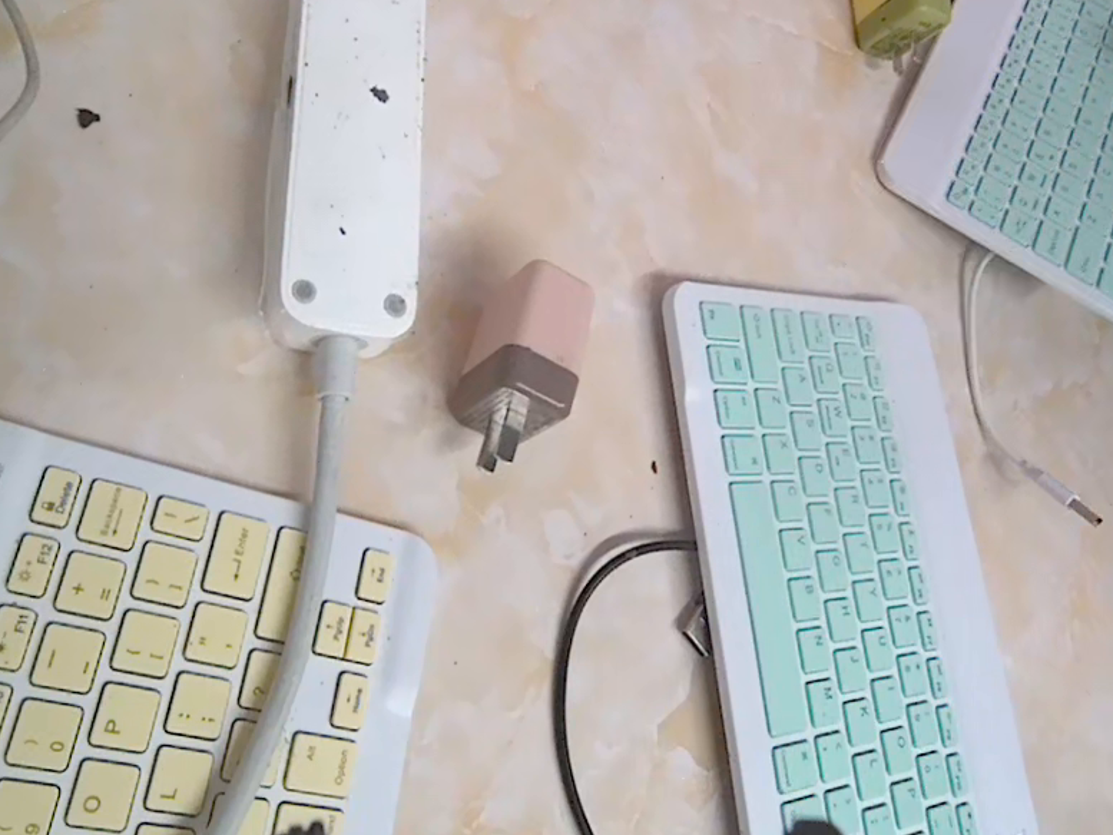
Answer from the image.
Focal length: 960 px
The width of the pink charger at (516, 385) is 3.5 cm.
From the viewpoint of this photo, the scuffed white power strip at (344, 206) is 29.1 cm away.
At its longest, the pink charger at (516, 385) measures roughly 6.3 cm.
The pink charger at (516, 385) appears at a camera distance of 28.8 cm.
